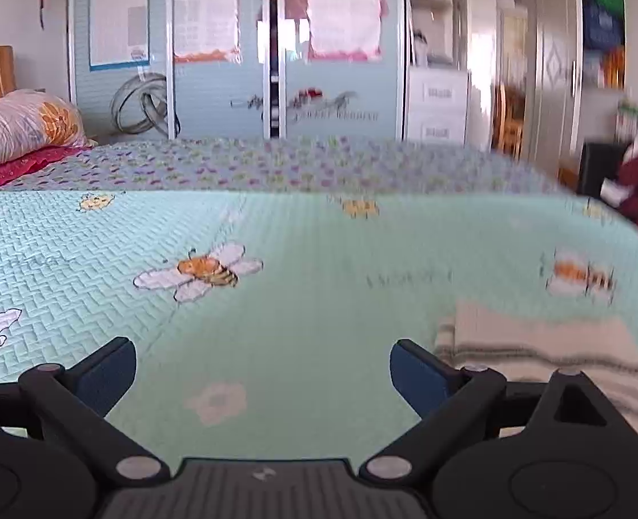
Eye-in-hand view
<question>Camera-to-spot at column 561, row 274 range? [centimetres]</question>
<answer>48.6</answer>
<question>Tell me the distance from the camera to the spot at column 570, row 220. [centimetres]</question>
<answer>64.2</answer>
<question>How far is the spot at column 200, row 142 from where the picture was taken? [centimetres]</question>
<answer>128.2</answer>
